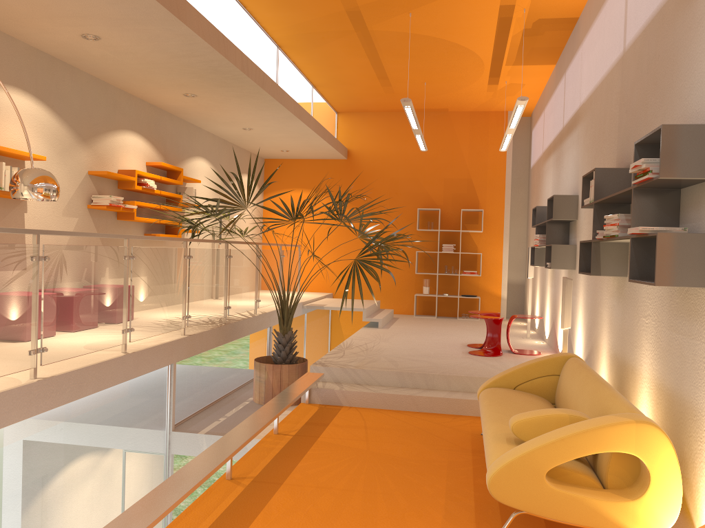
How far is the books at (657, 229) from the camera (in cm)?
321.3
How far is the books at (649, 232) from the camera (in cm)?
320.1
